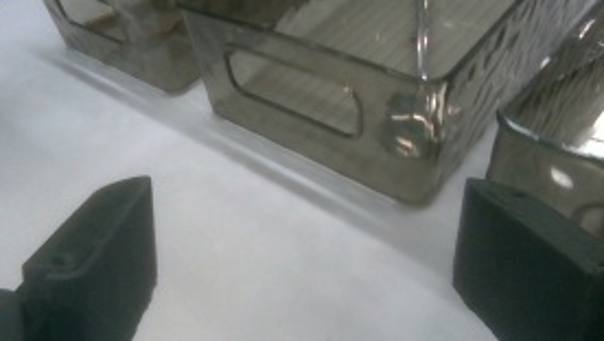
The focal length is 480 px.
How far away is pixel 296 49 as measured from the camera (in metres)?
0.211

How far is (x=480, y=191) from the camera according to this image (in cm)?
9.3

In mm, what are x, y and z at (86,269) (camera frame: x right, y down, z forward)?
(-30, 14, 64)

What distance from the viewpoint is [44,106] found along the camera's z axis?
331 millimetres

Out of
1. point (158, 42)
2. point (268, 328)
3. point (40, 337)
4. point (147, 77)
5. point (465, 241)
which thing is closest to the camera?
point (40, 337)

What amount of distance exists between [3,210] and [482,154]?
10.62 inches

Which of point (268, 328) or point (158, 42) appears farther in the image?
point (158, 42)

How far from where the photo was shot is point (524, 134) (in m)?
0.156

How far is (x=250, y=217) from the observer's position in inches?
9.56

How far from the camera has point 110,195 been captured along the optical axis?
85 mm

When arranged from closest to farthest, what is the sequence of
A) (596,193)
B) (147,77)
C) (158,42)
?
(596,193), (158,42), (147,77)

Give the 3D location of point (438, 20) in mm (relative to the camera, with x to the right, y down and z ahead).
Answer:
(96, -106, 347)

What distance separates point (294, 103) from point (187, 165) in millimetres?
77

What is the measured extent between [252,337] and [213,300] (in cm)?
2.6

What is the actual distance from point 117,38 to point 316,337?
24.0 centimetres

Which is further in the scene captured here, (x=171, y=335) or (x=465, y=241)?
(x=171, y=335)

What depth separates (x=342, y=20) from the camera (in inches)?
14.26

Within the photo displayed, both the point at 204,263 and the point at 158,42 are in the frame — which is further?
the point at 158,42

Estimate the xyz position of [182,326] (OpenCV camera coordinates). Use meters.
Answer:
(-0.052, 0.069, 0.204)

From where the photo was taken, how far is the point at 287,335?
0.198m

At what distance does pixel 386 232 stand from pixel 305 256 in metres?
0.040

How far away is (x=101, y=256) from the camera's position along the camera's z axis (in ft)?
0.224

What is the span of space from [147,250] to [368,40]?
0.283m
